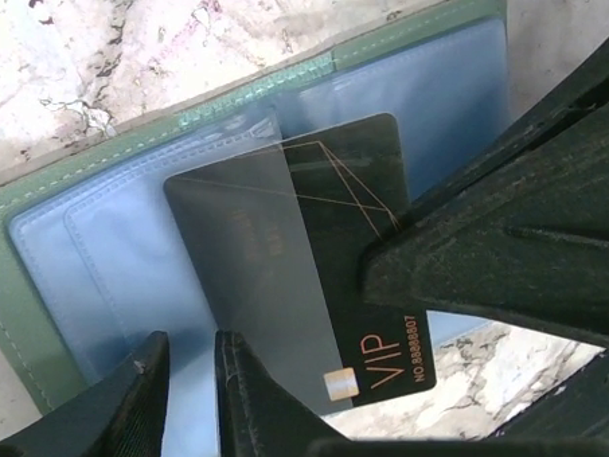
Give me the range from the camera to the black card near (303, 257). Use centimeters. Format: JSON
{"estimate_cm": 14.6}
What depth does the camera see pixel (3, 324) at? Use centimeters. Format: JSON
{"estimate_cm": 12.2}
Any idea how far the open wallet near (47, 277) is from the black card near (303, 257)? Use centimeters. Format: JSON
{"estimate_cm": 6.1}
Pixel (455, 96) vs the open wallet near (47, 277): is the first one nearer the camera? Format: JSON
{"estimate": false}
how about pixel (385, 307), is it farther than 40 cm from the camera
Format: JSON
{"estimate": false}
